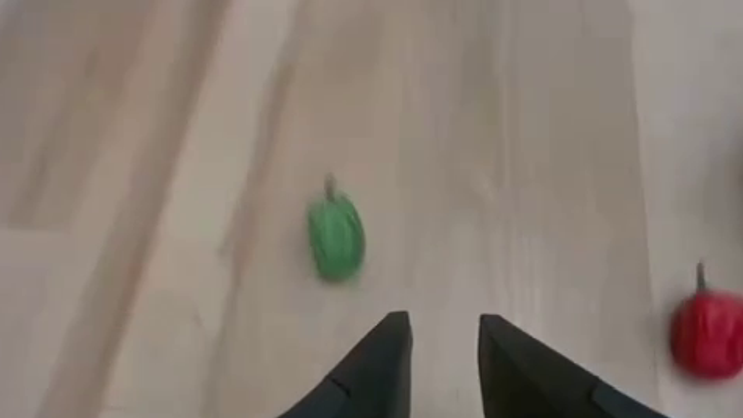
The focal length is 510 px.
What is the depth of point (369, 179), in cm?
25.1
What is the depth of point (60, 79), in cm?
28.4
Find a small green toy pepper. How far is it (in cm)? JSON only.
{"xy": [333, 226], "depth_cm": 22.2}
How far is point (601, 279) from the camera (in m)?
0.23
